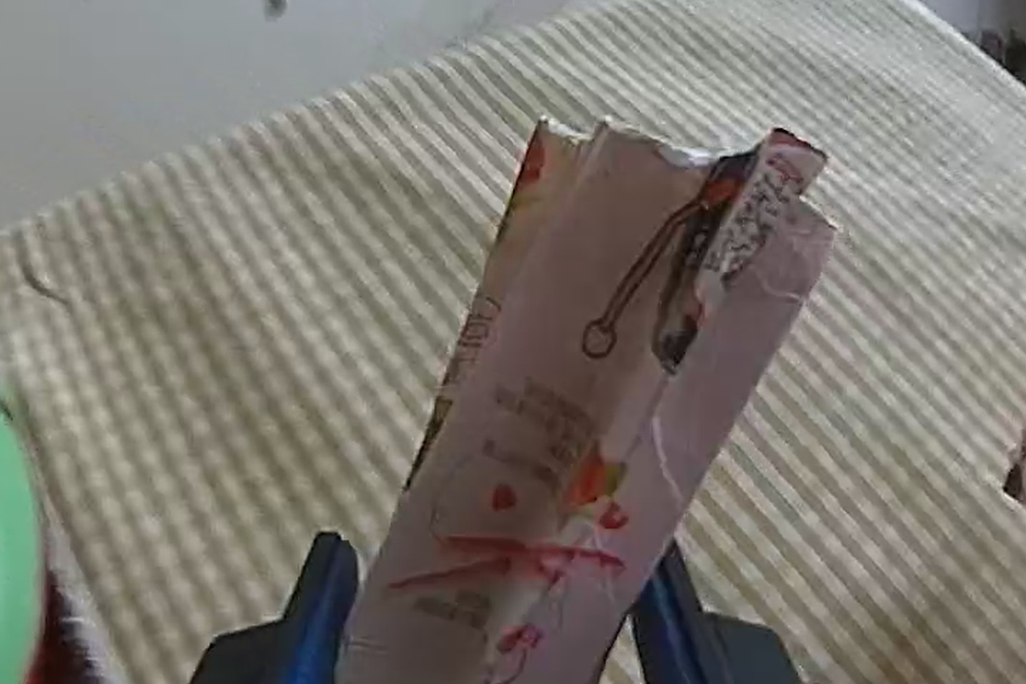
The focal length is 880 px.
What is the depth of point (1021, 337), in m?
0.331
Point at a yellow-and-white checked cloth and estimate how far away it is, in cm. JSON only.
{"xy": [932, 368], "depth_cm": 31.9}
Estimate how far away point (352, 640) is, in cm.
11.3
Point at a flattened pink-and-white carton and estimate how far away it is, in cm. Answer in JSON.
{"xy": [576, 482], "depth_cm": 10.0}
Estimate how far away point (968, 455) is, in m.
0.297
